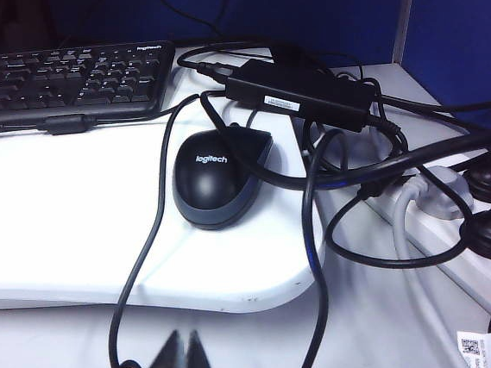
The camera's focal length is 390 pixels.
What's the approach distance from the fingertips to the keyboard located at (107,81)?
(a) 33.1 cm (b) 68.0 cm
(a) 33.1 cm

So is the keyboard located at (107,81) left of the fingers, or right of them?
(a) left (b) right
(a) left

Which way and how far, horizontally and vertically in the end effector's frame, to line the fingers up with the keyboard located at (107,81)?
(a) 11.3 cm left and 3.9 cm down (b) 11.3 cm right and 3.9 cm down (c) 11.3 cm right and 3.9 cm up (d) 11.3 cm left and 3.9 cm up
(a) 11.3 cm left and 3.9 cm down

